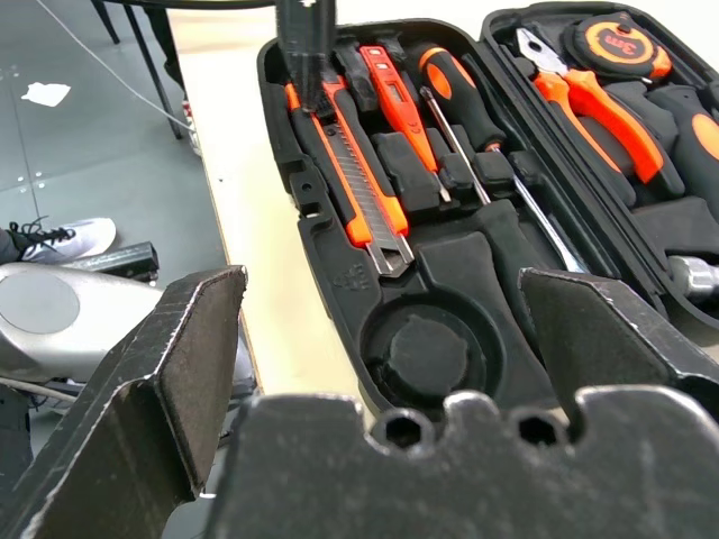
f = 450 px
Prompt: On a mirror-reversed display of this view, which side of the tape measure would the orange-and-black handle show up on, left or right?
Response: right

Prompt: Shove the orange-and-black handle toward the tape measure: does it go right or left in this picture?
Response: right

